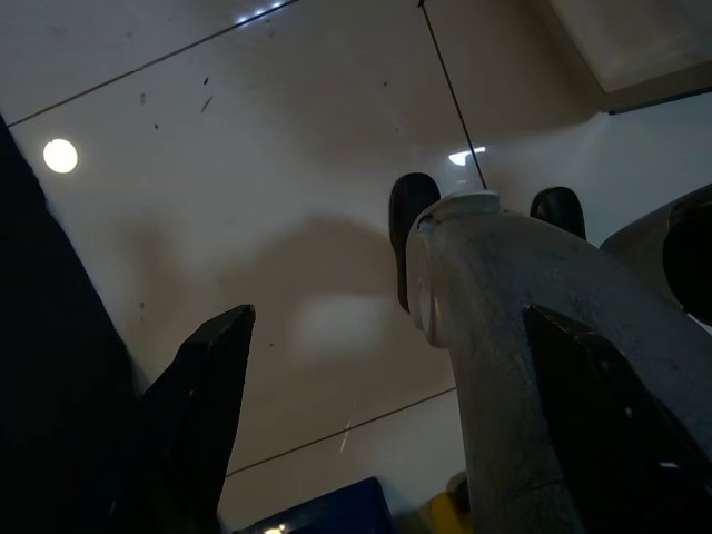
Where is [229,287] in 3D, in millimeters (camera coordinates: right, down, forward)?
(-171, 26, 603)

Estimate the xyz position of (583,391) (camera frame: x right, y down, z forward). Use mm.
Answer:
(43, 23, 83)

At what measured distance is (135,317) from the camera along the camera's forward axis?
0.600m

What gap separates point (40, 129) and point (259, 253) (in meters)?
0.312

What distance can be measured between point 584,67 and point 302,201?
14.27 inches

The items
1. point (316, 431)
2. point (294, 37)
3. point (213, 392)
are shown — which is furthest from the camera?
point (316, 431)

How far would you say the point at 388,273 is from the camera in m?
0.607

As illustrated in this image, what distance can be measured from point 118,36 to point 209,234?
0.868 ft

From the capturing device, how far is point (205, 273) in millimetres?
597

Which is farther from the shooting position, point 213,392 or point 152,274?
point 152,274

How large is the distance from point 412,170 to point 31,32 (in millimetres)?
496

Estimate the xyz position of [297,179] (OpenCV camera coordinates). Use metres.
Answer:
(-0.076, -0.115, 0.581)

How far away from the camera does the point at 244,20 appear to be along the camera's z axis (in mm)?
544

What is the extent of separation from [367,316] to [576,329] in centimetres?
53.0

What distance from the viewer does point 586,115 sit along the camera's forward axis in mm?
571

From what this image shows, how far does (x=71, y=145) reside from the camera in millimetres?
560

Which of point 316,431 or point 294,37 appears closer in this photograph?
point 294,37

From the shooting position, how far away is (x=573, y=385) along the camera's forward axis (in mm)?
87

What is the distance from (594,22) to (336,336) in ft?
1.524

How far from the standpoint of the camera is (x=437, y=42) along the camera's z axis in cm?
55.2

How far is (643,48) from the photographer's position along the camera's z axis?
396mm

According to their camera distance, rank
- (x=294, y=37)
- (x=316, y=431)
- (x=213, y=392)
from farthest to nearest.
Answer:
(x=316, y=431) → (x=294, y=37) → (x=213, y=392)
